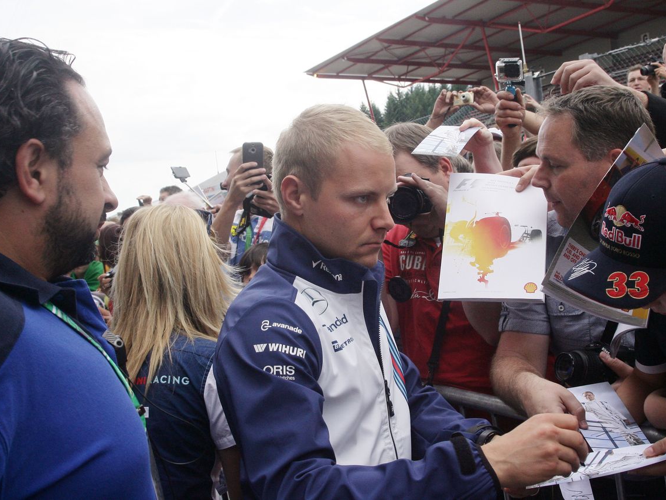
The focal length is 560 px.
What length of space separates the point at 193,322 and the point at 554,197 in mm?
1497

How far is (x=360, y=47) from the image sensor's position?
833 inches

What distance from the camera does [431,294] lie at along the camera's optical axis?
8.51 ft

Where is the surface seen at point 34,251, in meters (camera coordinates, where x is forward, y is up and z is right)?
(1.22, 0.00, -0.64)

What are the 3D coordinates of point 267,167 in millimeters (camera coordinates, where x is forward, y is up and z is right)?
(4415, 648, -508)

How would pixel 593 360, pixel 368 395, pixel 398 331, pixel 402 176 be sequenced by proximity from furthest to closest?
pixel 398 331 > pixel 402 176 > pixel 593 360 > pixel 368 395

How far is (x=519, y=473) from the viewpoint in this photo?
130 centimetres

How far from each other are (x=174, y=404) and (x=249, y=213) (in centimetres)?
208

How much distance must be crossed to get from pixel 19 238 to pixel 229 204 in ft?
8.79

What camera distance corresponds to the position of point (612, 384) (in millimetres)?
1920

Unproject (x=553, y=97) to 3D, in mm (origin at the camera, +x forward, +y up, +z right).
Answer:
(2357, 650, 936)

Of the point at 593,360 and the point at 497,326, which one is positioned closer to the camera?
the point at 593,360

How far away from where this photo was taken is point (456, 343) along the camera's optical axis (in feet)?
8.25

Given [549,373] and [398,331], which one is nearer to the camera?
[549,373]

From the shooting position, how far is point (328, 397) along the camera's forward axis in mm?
1460

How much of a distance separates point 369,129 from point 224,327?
0.73 meters

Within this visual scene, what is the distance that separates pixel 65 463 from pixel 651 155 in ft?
5.67

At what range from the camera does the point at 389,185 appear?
66.5 inches

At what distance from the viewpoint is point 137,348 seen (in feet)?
7.10

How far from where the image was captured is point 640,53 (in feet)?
52.6

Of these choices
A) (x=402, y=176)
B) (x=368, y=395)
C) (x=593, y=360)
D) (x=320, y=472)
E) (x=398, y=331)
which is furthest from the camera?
(x=398, y=331)

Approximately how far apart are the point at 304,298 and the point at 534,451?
0.69 meters
